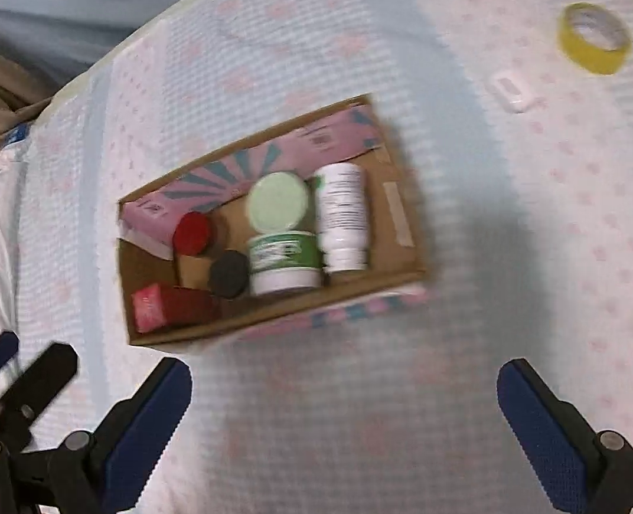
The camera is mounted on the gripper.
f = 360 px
From this vantage point, how far off is the pink-red carton, in cm? Round it. Say it as you would aloud. Not visible? Then just say "null". thirty-two centimetres
Please verify whether the lens is less than 50 centimetres from the green-lidded tub. Not visible? Then just say "null". yes
Which object, point (108, 1) or the white bottle, has more distance to the camera? Not visible? Then just say "null". point (108, 1)
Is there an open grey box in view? no
Give the pixel coordinates of a red-capped jar. Not visible? Then just say "null". (192, 232)
